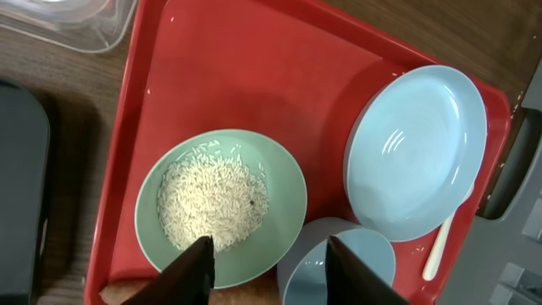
Question: Straight-line distance, gripper fingertips to the pale blue plate at x=417, y=143? A rough figure will do. Tell me briefly.
Answer: The separation between the fingertips and the pale blue plate at x=417, y=143 measures 0.26 metres.

